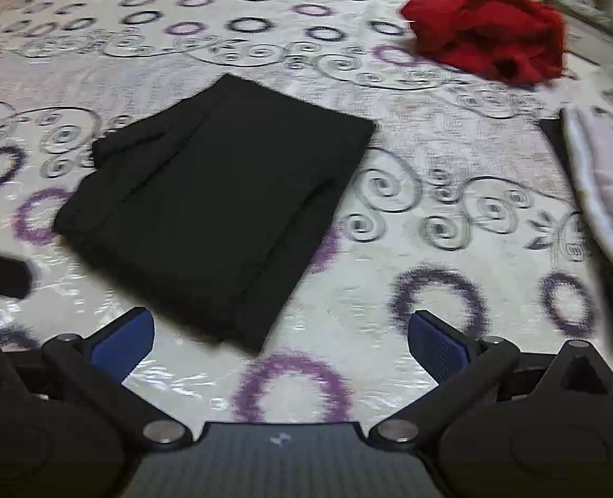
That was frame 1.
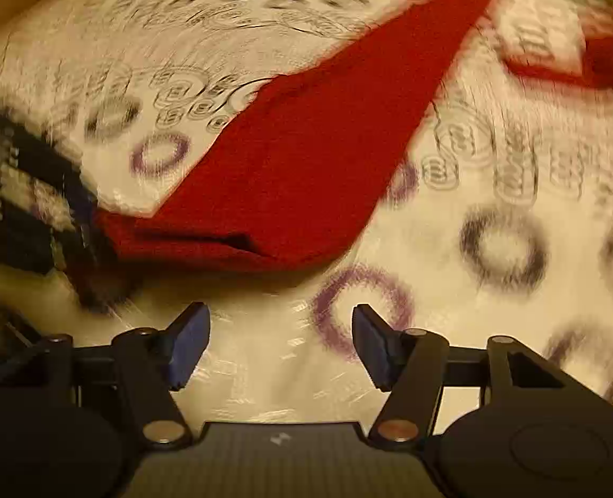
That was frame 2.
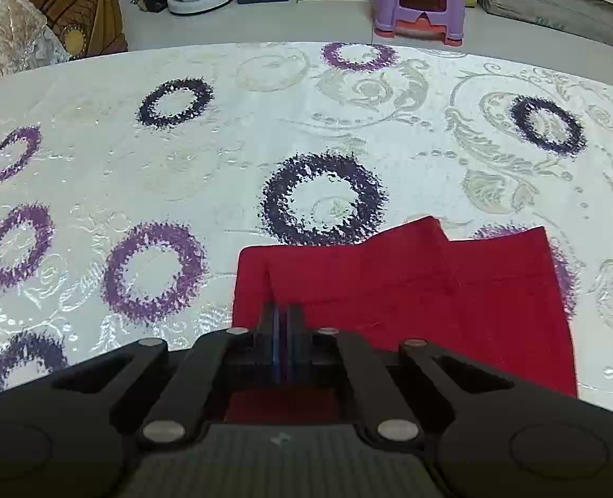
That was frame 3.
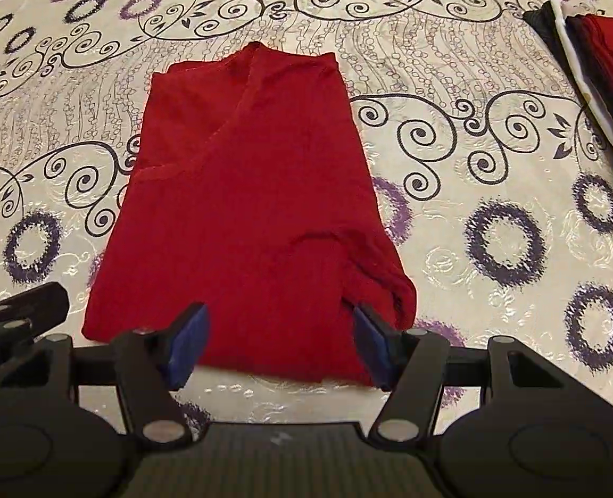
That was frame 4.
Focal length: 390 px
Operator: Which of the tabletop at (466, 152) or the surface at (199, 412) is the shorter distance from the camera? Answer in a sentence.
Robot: When the tabletop at (466, 152) and the surface at (199, 412) are compared by distance to the camera, the closer is the surface at (199, 412).
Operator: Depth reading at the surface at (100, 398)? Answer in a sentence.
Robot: In camera coordinates, the surface at (100, 398) has a depth of 23.6 centimetres.
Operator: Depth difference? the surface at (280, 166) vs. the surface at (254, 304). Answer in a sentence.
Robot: The surface at (280, 166) is farther from the camera than the surface at (254, 304) by 3.9 centimetres.
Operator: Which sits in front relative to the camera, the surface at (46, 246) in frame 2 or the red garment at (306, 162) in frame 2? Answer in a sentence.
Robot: Checking the surface at (46, 246) in frame 2 against the red garment at (306, 162) in frame 2, the one with less depth is the surface at (46, 246) in frame 2.
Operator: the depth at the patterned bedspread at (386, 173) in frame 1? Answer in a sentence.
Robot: The camera is separated from the patterned bedspread at (386, 173) in frame 1 by 31.2 centimetres.
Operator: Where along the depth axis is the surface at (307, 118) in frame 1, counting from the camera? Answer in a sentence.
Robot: The z-distance from the camera to the surface at (307, 118) in frame 1 is 30.0 centimetres.
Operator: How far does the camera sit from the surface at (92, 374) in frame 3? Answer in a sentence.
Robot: The surface at (92, 374) in frame 3 appears at a camera distance of 7.0 centimetres.
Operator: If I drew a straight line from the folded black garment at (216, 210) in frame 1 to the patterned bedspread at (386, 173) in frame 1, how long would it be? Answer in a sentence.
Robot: A straight line from the folded black garment at (216, 210) in frame 1 to the patterned bedspread at (386, 173) in frame 1 would be 14.9 centimetres long.
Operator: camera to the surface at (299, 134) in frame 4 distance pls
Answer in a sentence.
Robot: The photo places the surface at (299, 134) in frame 4 at a depth of 28.2 centimetres.
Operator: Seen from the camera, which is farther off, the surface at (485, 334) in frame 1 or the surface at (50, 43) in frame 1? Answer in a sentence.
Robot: Between the surface at (50, 43) in frame 1 and the surface at (485, 334) in frame 1, the one that lies farther from the camera is the surface at (50, 43) in frame 1.
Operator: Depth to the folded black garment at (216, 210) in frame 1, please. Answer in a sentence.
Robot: Along the camera's viewing axis, the folded black garment at (216, 210) in frame 1 is 23.0 centimetres out.
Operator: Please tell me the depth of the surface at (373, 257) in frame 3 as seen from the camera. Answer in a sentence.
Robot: The surface at (373, 257) in frame 3 lies at roughly 18.1 centimetres from the camera.
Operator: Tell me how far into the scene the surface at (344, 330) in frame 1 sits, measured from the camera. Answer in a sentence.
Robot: The surface at (344, 330) in frame 1 appears at a camera distance of 22.5 centimetres.
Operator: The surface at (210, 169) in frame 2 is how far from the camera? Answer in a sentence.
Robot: The depth of the surface at (210, 169) in frame 2 is 29.4 centimetres.
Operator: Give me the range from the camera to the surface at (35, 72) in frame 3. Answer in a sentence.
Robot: The camera is separated from the surface at (35, 72) in frame 3 by 34.2 centimetres.
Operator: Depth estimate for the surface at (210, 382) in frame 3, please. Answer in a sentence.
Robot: The photo places the surface at (210, 382) in frame 3 at a depth of 7.2 centimetres.
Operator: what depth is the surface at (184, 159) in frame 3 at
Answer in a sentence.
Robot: The depth of the surface at (184, 159) in frame 3 is 24.3 centimetres.
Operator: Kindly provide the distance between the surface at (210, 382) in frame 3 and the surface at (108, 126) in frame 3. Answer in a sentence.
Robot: Taking depth into account, the surface at (210, 382) in frame 3 and the surface at (108, 126) in frame 3 are 26.7 centimetres apart.
